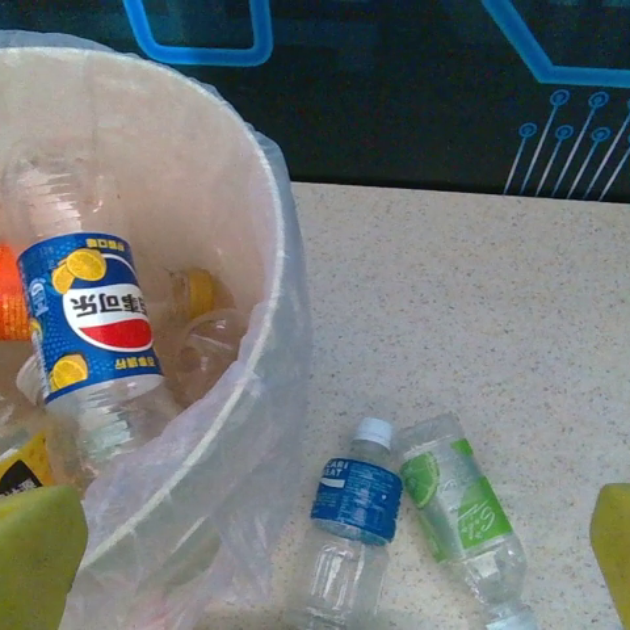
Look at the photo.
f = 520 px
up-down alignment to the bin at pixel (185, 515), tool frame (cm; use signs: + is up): -4.9
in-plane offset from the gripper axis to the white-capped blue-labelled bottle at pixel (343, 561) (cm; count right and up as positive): [0.8, -22.8]
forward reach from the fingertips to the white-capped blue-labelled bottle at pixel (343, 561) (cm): 17.1
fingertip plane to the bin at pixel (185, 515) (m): 0.045
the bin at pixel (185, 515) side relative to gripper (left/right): left
